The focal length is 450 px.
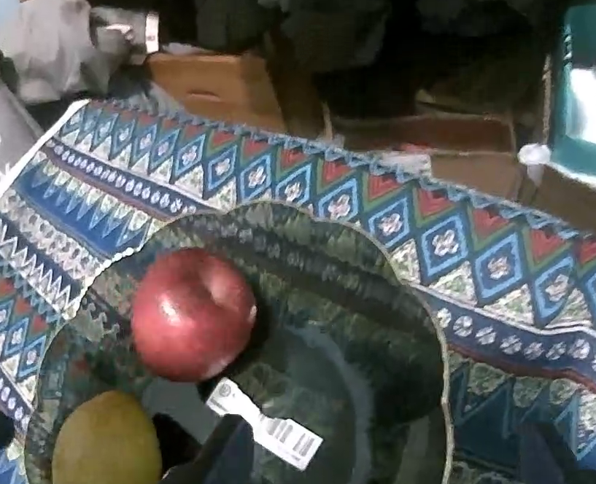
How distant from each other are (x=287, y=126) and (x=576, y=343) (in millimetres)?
720

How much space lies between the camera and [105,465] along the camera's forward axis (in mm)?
192

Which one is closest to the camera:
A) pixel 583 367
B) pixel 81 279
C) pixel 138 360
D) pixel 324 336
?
pixel 583 367

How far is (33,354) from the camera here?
1.044ft

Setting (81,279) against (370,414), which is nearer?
(370,414)

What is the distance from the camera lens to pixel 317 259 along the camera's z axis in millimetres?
276

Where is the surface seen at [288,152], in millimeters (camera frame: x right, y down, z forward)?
(-8, -65, 324)

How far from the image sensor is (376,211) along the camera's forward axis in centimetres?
27.9

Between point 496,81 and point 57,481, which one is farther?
point 496,81

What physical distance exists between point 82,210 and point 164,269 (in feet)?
0.682

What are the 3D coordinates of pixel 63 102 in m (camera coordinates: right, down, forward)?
(-0.450, -0.274, 0.745)

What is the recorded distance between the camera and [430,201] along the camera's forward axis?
26.8 cm

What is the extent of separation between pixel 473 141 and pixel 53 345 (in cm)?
58.6

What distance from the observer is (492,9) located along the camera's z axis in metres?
0.415

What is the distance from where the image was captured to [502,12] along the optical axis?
0.410 meters

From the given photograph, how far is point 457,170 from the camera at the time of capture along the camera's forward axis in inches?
22.73

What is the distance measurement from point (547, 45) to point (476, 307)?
361mm

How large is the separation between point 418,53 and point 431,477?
63.5 centimetres

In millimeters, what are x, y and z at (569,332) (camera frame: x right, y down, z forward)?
(132, 42, 189)

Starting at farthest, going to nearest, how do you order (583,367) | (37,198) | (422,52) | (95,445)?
(422,52) → (37,198) → (95,445) → (583,367)

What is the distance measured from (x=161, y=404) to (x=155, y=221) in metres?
0.148

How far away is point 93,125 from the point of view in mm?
448
